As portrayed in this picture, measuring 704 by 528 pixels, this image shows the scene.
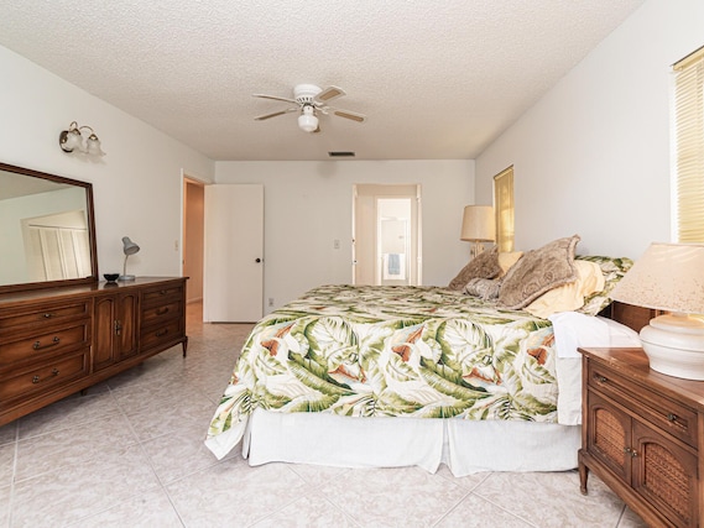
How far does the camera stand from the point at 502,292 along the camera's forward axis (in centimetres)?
205

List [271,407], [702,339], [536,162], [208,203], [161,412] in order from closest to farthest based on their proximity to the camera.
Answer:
[702,339] < [271,407] < [161,412] < [536,162] < [208,203]

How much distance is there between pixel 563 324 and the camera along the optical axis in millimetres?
1493

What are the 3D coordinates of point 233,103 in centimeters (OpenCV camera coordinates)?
(-106, -145, 294)

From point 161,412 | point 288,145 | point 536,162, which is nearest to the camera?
point 161,412

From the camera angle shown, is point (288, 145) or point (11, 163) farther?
point (288, 145)

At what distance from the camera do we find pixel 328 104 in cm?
293

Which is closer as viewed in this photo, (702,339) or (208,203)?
(702,339)

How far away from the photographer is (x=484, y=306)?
2005 mm

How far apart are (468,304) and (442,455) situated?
898mm

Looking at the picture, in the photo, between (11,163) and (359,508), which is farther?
(11,163)

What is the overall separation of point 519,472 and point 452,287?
5.34ft

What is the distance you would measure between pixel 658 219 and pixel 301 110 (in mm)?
2591

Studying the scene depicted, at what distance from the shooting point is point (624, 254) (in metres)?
1.76

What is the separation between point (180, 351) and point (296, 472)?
2460 millimetres

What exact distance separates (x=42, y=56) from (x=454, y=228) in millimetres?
4419

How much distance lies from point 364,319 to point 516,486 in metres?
1.02

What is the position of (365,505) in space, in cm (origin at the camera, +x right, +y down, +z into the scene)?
(6, 101, 134)

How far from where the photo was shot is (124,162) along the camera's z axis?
10.6 feet

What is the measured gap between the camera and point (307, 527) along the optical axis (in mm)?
1238

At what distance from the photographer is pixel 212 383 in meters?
2.64

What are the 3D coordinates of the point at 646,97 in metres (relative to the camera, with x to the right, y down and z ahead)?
(1.54, -0.87, 1.61)

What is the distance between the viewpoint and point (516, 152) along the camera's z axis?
317 centimetres
